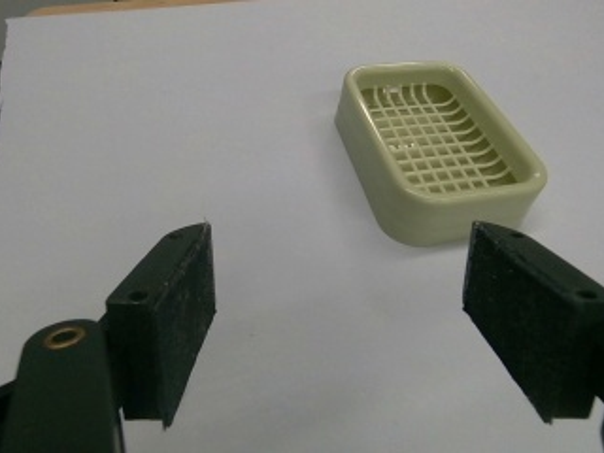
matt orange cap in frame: false
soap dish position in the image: (438, 148)
